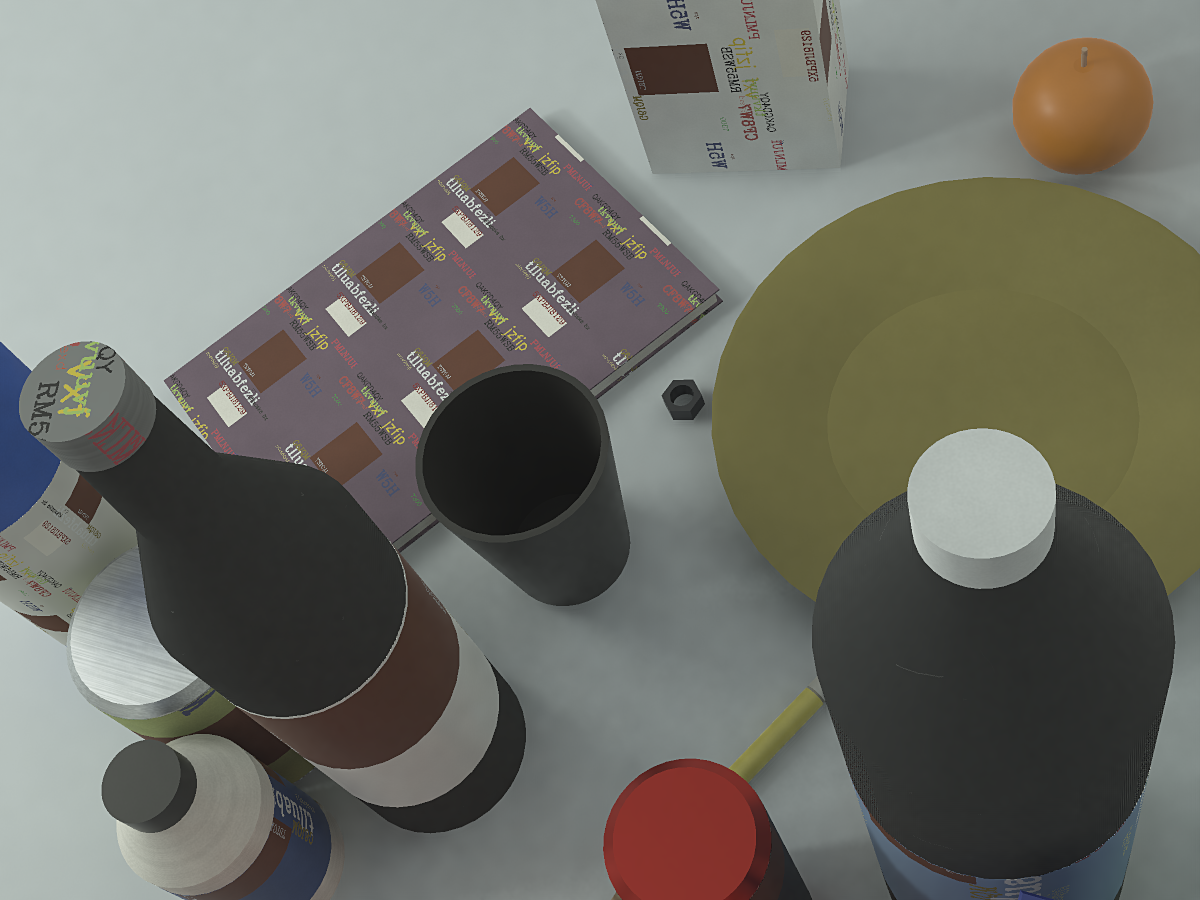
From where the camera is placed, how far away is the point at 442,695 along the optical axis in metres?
0.57

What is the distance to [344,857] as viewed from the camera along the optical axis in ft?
2.15

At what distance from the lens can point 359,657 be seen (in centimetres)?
51.2

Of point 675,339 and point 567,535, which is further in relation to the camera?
point 675,339

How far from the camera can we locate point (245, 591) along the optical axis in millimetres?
472

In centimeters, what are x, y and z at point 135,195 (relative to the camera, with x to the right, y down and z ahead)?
(-25.0, -13.7, 85.9)

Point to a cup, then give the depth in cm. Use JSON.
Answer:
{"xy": [526, 478], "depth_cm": 69.2}

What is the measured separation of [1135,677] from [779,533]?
0.29m

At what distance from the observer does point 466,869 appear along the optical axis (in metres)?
0.64

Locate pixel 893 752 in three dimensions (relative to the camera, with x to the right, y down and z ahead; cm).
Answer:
(7.0, 7.3, 38.2)

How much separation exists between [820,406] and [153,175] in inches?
15.69

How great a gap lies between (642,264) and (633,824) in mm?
323

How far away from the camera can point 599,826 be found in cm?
63.8

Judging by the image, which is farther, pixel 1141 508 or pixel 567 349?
pixel 567 349

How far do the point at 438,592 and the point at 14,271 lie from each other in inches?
12.84

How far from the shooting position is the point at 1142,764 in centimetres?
40.6

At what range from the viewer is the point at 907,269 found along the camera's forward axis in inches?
28.12

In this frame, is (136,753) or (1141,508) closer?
(136,753)
